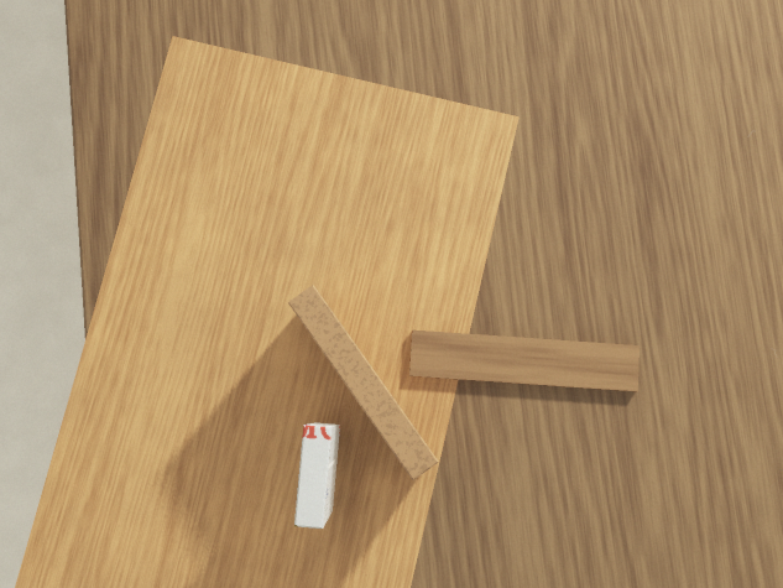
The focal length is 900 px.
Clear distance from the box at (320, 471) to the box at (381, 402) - 0.016 m
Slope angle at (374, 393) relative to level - 0 degrees
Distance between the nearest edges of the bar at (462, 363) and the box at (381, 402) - 0.015 m
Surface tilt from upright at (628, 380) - 90 degrees
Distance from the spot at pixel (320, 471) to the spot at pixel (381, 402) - 0.051 m
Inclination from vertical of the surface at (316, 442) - 90 degrees
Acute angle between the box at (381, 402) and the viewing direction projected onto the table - 38 degrees
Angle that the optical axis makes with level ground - 83 degrees
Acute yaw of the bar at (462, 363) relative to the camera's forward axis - 88 degrees
